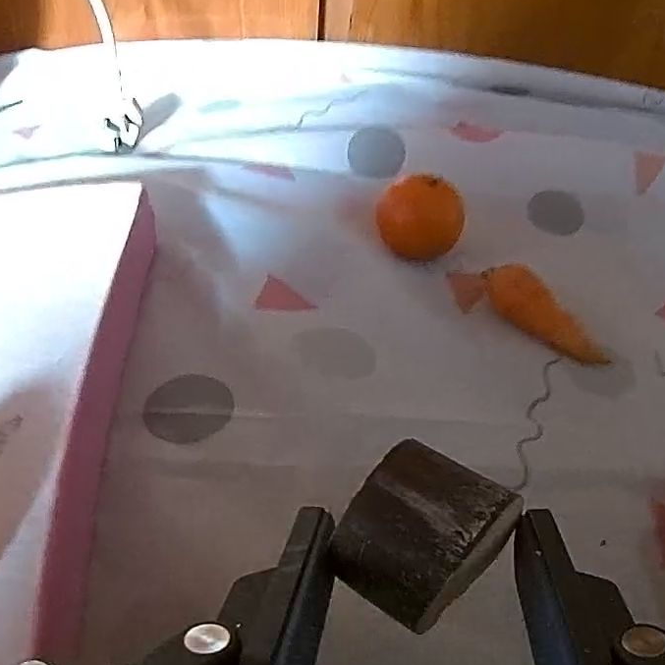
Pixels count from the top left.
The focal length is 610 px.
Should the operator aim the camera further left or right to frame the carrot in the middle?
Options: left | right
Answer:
right
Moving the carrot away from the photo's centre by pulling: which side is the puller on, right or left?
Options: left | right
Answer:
right
